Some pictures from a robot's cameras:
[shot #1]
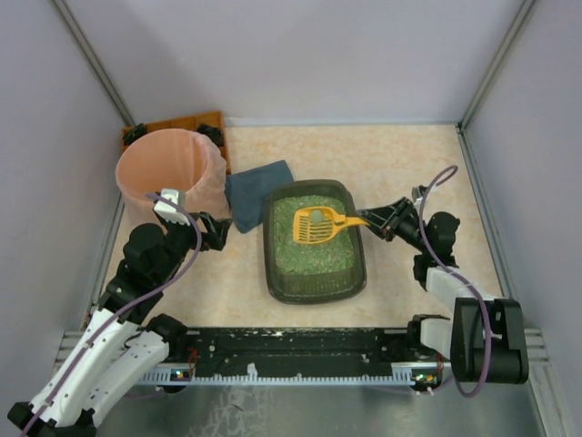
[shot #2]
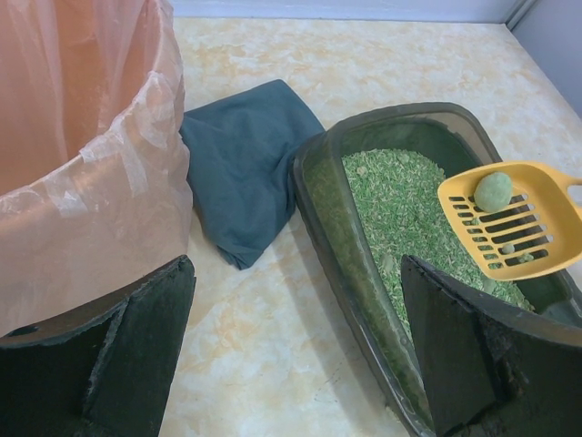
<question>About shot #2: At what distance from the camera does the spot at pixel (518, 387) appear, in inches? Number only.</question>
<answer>2.7</answer>
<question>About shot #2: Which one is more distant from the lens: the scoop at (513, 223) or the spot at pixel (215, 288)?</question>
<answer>spot at pixel (215, 288)</answer>
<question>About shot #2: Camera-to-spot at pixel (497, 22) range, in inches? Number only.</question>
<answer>31.8</answer>
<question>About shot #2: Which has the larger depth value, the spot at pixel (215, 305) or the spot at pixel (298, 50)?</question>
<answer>spot at pixel (298, 50)</answer>
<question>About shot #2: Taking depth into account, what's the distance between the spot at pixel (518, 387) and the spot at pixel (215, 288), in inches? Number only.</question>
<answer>13.1</answer>
